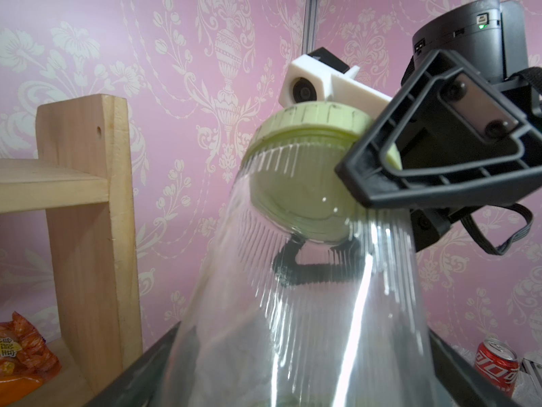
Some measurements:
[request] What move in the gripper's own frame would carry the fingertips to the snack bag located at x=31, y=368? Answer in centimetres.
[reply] left 26.4 centimeters, down 15.2 centimeters and forward 6.8 centimeters
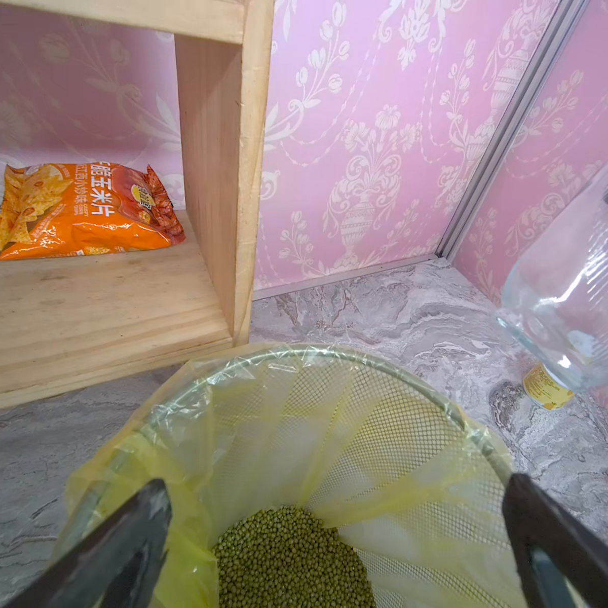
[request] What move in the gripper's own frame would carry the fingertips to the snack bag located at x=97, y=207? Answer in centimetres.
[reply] left 21.4 centimeters, up 1.9 centimeters and forward 24.2 centimeters
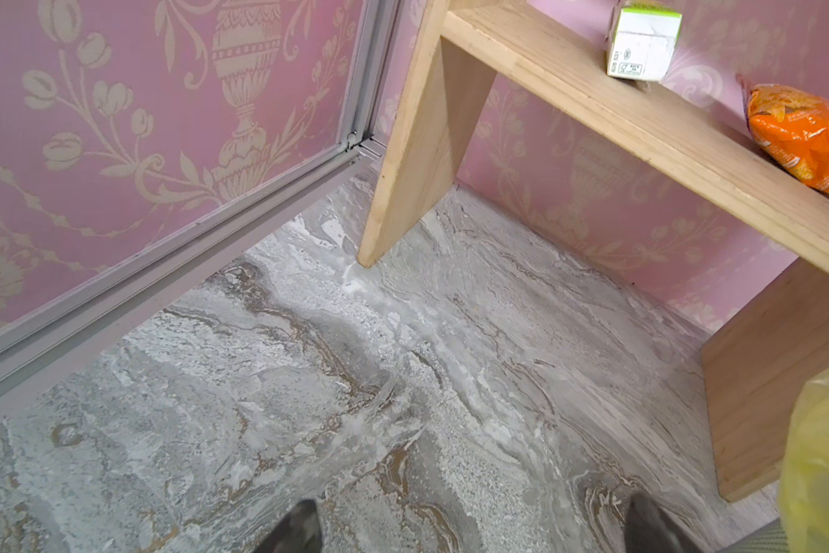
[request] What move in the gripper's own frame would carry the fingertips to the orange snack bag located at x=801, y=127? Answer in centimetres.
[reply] right 25.1 centimeters, up 3.9 centimeters and forward 27.4 centimeters
